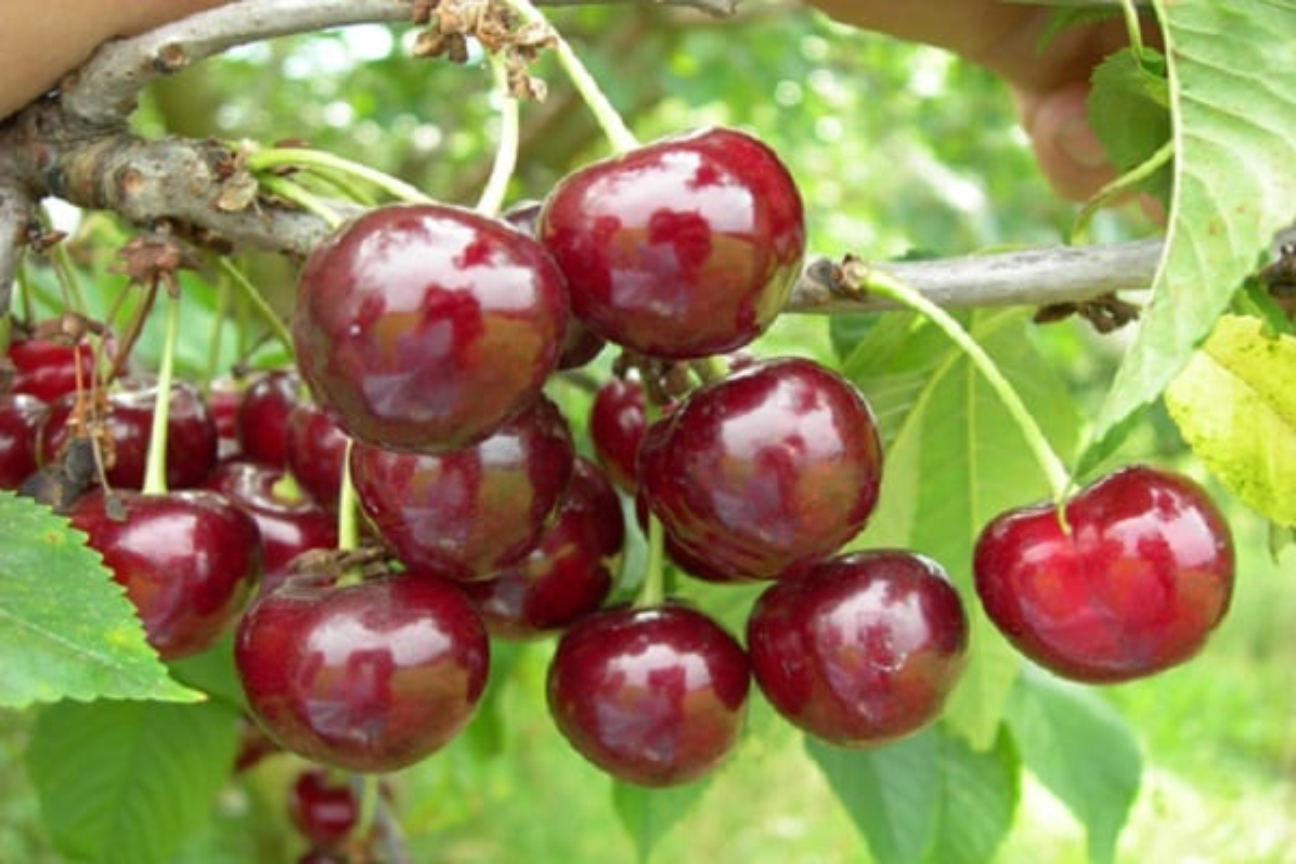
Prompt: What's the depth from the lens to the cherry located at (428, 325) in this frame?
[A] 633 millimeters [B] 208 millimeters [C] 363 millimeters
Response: [B] 208 millimeters

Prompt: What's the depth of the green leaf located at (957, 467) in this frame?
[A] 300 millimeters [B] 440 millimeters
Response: [A] 300 millimeters

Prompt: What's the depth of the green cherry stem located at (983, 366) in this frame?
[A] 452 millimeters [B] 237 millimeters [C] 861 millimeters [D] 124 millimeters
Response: [B] 237 millimeters

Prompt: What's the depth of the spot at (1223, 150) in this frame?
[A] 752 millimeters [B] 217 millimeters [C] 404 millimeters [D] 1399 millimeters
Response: [B] 217 millimeters

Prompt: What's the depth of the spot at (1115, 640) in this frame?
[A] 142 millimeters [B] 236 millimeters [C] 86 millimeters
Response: [B] 236 millimeters

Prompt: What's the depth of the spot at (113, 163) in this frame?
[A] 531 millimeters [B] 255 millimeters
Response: [B] 255 millimeters

